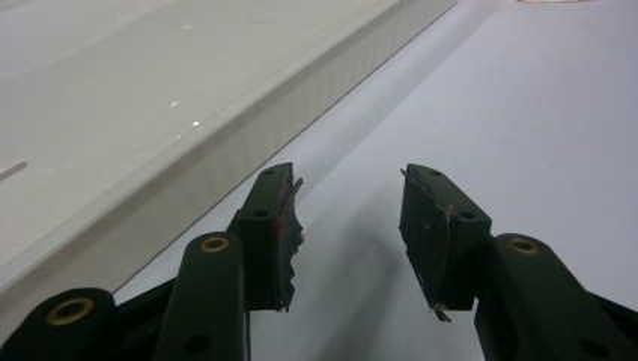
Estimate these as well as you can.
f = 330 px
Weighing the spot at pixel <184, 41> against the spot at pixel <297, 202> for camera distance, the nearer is the spot at pixel <297, 202>.
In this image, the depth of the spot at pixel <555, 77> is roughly 16.7 cm.
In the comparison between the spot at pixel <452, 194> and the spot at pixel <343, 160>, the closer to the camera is the spot at pixel <452, 194>.
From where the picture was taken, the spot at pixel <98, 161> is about 13.0 cm away.
